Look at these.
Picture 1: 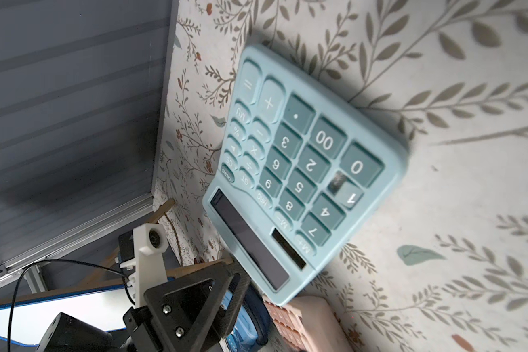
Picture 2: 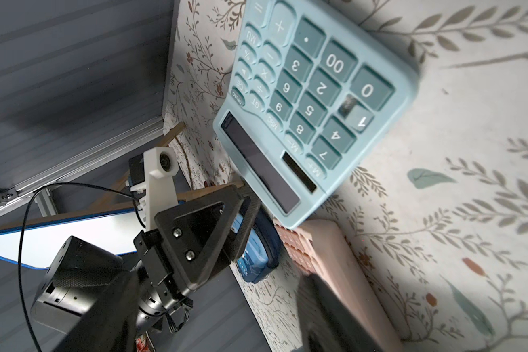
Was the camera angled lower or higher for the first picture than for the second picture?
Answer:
Higher
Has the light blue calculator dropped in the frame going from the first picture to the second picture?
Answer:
No
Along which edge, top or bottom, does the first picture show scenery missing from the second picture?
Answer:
Top
